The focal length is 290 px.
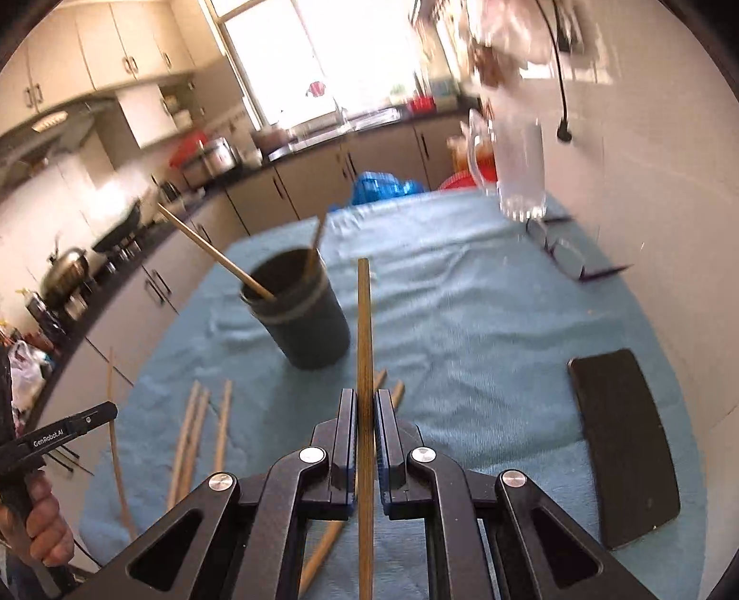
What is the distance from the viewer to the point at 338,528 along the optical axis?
16.0 centimetres

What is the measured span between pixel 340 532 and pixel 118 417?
0.403 metres

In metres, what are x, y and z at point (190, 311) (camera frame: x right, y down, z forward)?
(-0.331, 0.017, 0.471)

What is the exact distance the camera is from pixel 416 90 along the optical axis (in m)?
1.473

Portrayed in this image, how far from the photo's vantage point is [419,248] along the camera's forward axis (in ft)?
1.319

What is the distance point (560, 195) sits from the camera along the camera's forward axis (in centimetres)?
60.1

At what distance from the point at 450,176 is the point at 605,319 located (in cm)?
128.0

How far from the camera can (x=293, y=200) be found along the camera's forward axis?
1.507m

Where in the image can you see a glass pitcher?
(518, 173)

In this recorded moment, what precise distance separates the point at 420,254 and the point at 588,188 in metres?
0.430

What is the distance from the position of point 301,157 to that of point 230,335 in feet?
4.113

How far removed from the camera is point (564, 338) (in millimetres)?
228

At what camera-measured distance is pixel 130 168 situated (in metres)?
1.259

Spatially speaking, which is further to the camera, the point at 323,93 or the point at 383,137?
the point at 323,93

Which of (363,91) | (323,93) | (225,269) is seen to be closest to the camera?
(225,269)

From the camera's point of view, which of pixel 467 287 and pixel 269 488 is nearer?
pixel 269 488

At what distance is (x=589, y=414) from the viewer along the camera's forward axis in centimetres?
16.2

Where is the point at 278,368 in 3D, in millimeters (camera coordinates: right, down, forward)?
(-100, 74, 304)

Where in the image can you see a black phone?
(623, 444)
